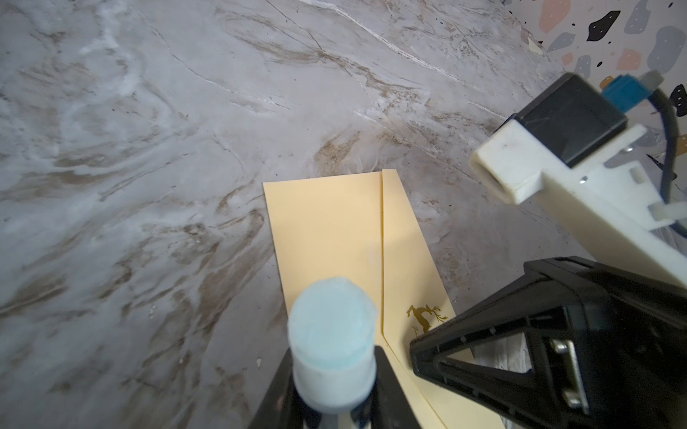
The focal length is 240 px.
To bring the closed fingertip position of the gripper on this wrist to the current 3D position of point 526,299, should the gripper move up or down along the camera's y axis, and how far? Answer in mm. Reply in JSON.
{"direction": "up", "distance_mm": 19}

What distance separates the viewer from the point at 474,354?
0.159 metres

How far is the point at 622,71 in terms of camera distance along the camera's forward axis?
1.358 feet

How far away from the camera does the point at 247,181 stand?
0.167 m

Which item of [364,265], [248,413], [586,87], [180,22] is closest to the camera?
[586,87]

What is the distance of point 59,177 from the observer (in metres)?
0.137

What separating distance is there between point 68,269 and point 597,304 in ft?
0.779

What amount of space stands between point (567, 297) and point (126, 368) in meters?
0.194

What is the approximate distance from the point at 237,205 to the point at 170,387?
0.315ft

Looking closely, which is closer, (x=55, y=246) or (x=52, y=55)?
(x=55, y=246)

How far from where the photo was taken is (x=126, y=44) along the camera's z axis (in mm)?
189

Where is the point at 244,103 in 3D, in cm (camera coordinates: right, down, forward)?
(-7.7, -9.4, 19.6)

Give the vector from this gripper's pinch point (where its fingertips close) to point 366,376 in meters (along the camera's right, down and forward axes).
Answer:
(0.008, -0.012, -0.028)

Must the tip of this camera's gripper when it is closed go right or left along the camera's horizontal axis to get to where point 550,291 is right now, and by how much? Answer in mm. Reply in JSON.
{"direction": "right", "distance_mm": 95}

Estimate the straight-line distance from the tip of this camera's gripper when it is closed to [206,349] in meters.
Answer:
0.072

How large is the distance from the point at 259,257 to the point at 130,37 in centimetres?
20.6

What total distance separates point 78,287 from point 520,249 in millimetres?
302

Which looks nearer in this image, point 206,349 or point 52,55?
point 206,349

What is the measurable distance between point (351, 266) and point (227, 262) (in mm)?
76

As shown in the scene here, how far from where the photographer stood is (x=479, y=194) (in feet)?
0.741

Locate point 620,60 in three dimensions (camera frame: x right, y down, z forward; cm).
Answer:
(48.3, -26.7, 41.2)

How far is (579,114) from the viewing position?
0.313ft

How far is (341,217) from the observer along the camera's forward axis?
174 millimetres

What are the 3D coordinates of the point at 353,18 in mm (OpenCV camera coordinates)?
(18, -244, 302)

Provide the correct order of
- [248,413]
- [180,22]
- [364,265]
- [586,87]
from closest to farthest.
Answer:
[586,87]
[248,413]
[364,265]
[180,22]

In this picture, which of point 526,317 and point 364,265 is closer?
point 526,317

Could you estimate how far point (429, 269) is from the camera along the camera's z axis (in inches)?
6.89
